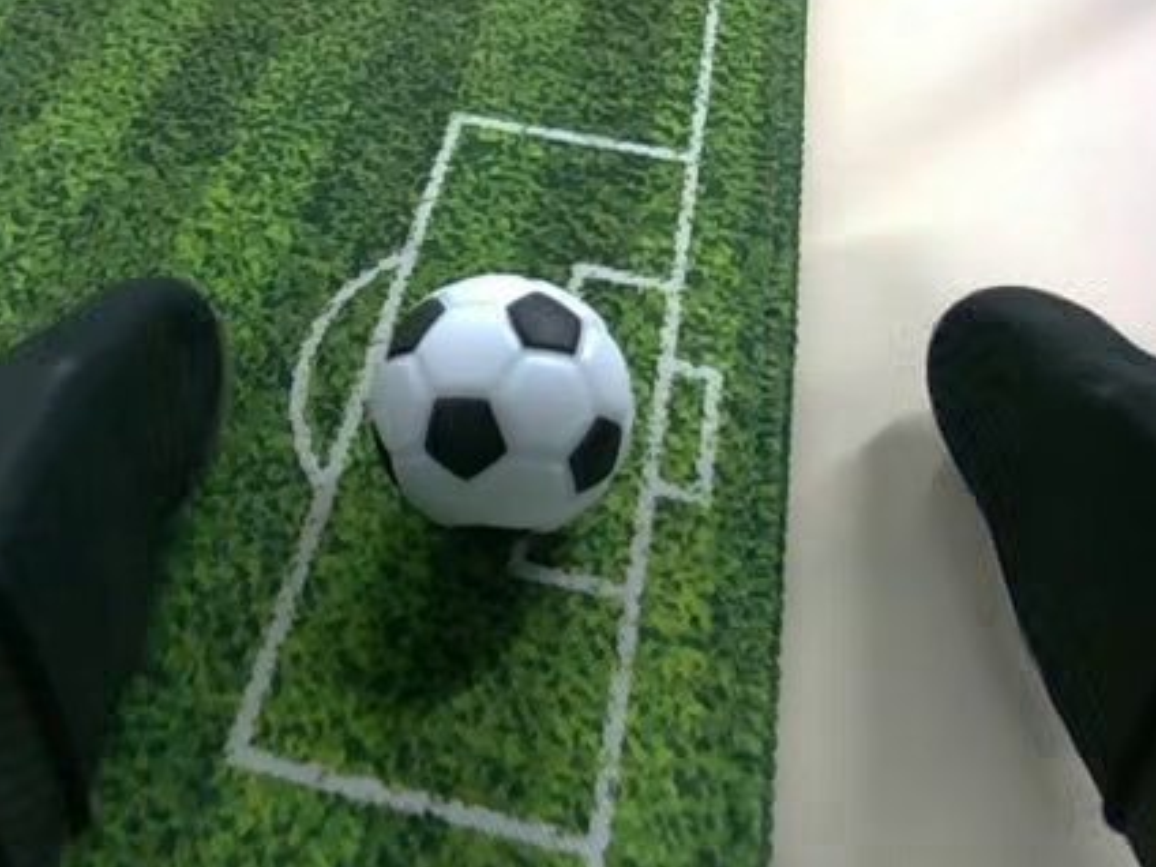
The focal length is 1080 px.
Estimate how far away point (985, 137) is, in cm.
14.3
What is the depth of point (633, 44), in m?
0.152
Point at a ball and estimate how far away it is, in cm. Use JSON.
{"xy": [503, 399], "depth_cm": 8.3}
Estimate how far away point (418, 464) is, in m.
0.085
